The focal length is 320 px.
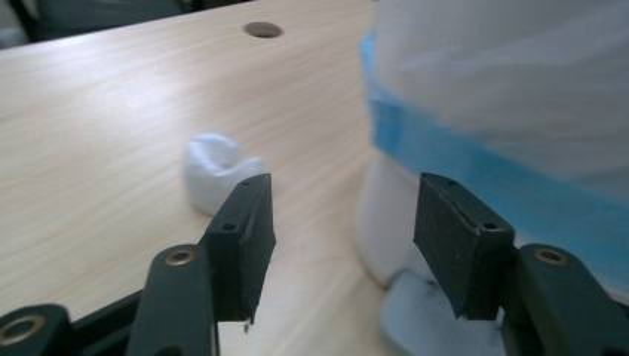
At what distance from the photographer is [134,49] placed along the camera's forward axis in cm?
34.1

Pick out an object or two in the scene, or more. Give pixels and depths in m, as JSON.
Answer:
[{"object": "small white scrap", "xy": [215, 171], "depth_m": 0.190}]

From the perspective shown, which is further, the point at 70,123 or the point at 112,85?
the point at 112,85

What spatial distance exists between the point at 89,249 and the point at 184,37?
281 mm

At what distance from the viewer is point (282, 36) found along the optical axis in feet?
1.349

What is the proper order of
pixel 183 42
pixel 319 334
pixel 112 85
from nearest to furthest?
1. pixel 319 334
2. pixel 112 85
3. pixel 183 42

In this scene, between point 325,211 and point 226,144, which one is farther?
point 325,211

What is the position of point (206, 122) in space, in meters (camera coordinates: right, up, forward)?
(-0.093, 0.048, 0.277)

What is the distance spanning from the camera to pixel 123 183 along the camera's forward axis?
221mm

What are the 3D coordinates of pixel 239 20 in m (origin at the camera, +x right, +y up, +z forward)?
(-0.100, 0.211, 0.427)

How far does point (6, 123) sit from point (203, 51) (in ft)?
0.621

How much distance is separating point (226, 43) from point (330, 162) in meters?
0.218

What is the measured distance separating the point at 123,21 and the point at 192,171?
911 millimetres

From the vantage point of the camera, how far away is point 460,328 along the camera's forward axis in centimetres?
17.5

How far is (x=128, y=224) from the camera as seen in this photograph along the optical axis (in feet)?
0.655

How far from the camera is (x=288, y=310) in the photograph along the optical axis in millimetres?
179

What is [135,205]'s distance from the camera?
21.0 centimetres

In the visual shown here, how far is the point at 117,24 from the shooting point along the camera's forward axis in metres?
0.850
